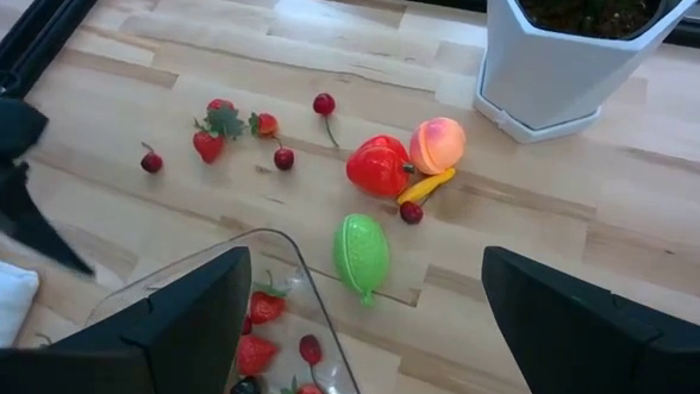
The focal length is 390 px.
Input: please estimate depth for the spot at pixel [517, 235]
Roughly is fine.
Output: about 37 centimetres
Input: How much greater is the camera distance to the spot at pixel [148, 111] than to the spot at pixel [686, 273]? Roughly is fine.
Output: about 13 centimetres
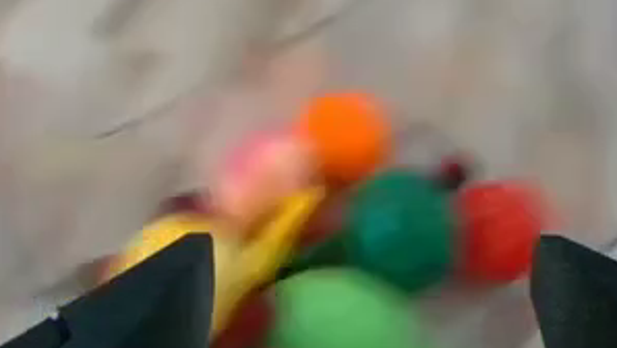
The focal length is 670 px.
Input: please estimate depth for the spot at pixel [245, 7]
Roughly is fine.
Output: about 44 centimetres
